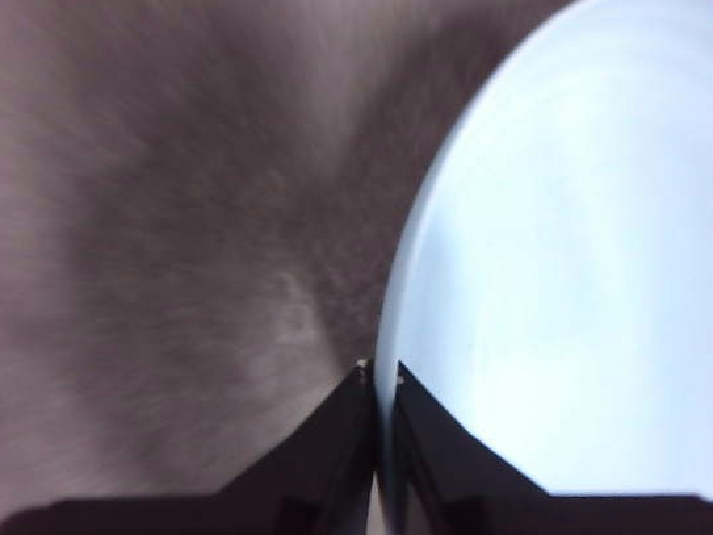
Kindly provide the distance between pixel (372, 82) and pixel (36, 376). Answer in millimetres. Digits only.
144
How much distance separates the camera from pixel (36, 376) in millimetres? Digits only.
189
In this photo, does pixel (91, 462) lie less than 300 mm from the point the shot was taken from?
yes
